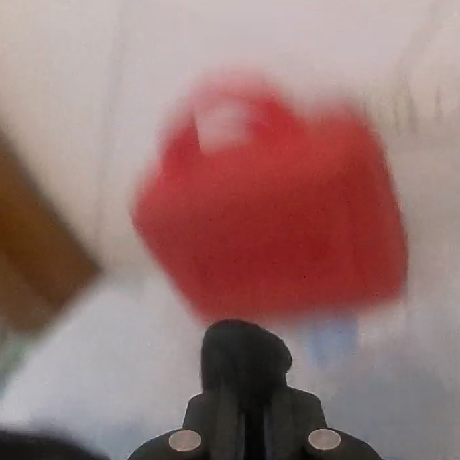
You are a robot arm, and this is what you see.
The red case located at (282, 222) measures 295 mm across.
